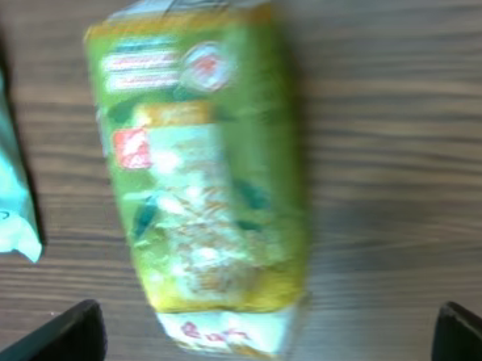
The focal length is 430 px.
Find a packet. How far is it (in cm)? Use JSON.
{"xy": [193, 85], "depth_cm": 13.2}
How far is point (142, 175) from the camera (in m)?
0.146
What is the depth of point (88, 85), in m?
0.176
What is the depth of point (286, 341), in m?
0.166
